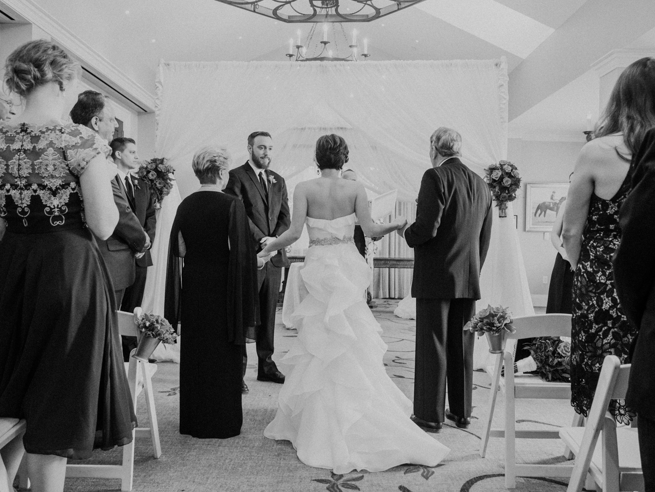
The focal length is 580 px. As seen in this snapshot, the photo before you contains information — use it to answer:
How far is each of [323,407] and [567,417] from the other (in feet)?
5.82

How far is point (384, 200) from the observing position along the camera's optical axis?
25.3 ft

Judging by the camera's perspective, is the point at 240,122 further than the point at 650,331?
Yes

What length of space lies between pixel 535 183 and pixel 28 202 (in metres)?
9.77

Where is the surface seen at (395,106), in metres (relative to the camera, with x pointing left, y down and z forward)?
(-0.72, -1.47, 6.09)

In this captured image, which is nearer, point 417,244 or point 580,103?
point 417,244

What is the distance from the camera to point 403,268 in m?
10.7

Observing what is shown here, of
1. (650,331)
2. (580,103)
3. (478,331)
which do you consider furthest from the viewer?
(580,103)

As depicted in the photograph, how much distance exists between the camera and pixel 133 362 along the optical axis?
269 centimetres

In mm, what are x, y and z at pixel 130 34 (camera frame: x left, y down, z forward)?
(2373, -2549, 7027)

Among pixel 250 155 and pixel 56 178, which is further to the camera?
pixel 250 155

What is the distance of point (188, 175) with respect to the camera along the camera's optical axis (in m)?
6.45

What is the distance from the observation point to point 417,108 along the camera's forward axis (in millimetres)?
6055

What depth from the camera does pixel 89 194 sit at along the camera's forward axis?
1.89 metres

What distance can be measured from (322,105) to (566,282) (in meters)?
3.37

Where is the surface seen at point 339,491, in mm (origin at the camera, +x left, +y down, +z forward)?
(-51, 1064, 2509)

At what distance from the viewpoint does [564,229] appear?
2.17m

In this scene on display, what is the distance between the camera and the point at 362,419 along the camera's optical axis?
2928mm

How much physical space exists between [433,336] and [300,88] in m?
3.67

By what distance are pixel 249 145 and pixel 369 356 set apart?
6.99ft

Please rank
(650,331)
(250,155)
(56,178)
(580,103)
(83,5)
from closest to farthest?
1. (650,331)
2. (56,178)
3. (250,155)
4. (83,5)
5. (580,103)

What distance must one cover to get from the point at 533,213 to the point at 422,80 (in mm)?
5238

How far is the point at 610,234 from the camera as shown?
205cm
